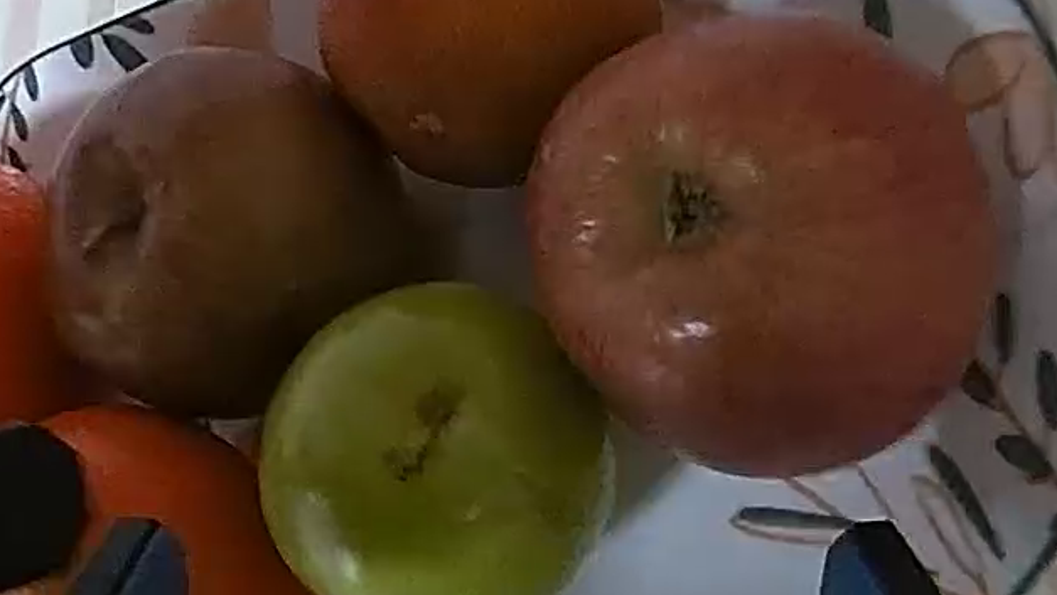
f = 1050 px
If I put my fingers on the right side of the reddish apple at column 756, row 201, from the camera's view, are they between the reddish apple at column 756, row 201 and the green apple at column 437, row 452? no
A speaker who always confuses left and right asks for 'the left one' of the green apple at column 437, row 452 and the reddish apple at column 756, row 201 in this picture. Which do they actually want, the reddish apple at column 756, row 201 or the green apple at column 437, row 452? the reddish apple
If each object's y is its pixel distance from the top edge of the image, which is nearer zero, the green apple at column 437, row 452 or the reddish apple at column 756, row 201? the reddish apple
